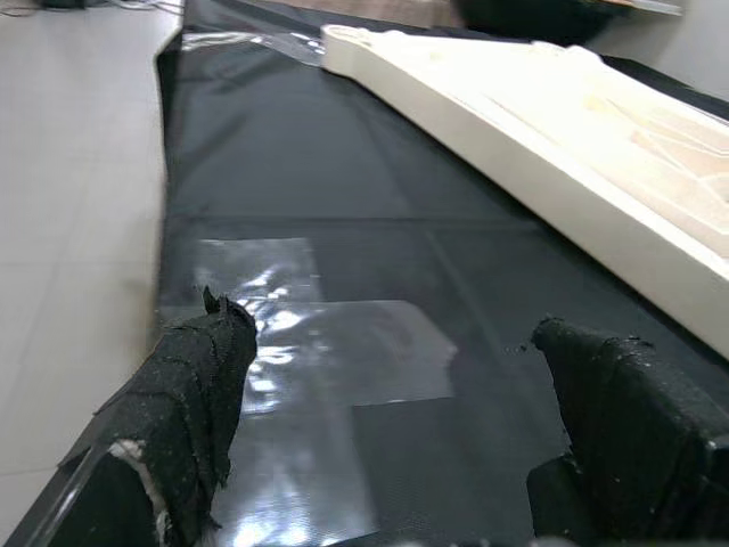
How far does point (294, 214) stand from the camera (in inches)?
10.94

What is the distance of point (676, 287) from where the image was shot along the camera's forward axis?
263 millimetres

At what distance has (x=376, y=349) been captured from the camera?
210 millimetres

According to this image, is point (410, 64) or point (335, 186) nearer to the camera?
point (335, 186)

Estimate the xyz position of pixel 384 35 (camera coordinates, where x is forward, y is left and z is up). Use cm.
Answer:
(46.2, -1.6, 23.8)

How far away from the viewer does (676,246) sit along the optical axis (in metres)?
0.264

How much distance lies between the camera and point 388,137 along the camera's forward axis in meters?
0.385

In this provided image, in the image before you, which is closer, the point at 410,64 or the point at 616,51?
the point at 410,64

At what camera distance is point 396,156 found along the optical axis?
0.361 meters

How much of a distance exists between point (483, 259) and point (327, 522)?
17.8cm

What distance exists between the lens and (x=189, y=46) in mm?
465

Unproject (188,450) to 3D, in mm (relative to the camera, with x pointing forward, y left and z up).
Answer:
(67, 26, -26)

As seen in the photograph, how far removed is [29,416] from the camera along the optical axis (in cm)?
80.6

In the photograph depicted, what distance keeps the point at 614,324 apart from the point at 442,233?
0.364 feet

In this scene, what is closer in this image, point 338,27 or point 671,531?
point 671,531

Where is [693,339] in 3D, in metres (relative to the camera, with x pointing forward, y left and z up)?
(0.258, -0.183, -0.037)

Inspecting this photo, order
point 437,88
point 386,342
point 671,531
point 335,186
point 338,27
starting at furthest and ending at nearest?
1. point 338,27
2. point 437,88
3. point 335,186
4. point 386,342
5. point 671,531

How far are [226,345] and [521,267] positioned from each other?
9.07 inches

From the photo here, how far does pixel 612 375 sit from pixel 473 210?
25.4 centimetres

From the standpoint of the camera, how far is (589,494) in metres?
0.081

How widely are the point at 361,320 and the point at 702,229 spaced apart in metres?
0.256

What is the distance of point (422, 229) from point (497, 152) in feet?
0.351

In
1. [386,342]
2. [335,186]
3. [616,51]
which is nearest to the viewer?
[386,342]
